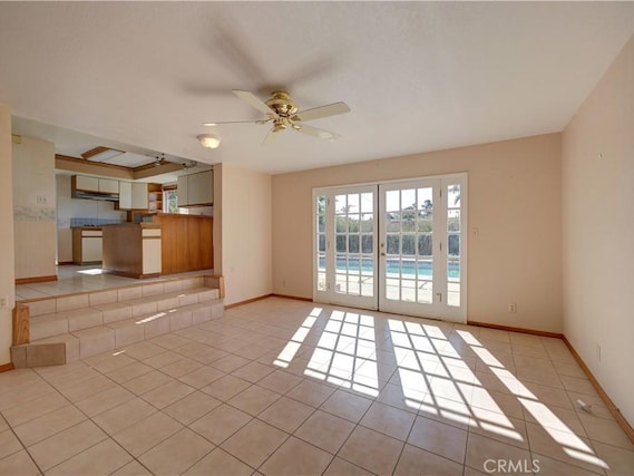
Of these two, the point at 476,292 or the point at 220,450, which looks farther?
the point at 476,292

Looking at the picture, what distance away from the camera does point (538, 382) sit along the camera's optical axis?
2.46 metres

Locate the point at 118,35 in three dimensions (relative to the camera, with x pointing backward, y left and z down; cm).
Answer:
(-168, 116, -118)

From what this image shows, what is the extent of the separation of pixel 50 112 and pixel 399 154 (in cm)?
405

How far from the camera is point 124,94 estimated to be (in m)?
2.39

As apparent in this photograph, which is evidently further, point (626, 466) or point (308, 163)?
point (308, 163)

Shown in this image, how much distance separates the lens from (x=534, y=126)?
128 inches

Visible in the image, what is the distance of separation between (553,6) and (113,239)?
6.28m

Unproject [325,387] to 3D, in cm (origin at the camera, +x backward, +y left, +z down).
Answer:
(-240, -7, 122)

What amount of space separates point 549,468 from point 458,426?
47cm

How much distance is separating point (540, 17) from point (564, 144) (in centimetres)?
230

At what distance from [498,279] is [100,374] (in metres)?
4.47

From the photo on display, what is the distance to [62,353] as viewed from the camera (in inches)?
107

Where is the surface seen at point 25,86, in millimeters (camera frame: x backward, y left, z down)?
(-2237, 2278, -1181)

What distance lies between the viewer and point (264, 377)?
255 centimetres

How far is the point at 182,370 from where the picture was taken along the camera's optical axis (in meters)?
2.66

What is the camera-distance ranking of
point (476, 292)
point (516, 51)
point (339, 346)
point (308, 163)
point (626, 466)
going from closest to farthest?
1. point (626, 466)
2. point (516, 51)
3. point (339, 346)
4. point (476, 292)
5. point (308, 163)

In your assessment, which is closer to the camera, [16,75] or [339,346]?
[16,75]

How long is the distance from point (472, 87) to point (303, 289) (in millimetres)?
4018

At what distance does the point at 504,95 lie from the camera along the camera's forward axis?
98.7 inches

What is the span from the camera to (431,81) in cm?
225

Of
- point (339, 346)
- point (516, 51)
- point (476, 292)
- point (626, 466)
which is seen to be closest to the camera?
point (626, 466)

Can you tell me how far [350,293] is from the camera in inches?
195
